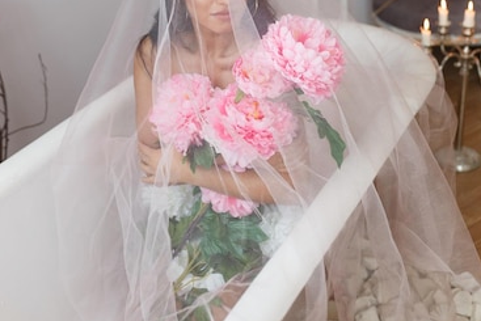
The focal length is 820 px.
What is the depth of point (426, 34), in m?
2.564
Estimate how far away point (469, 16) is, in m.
2.480
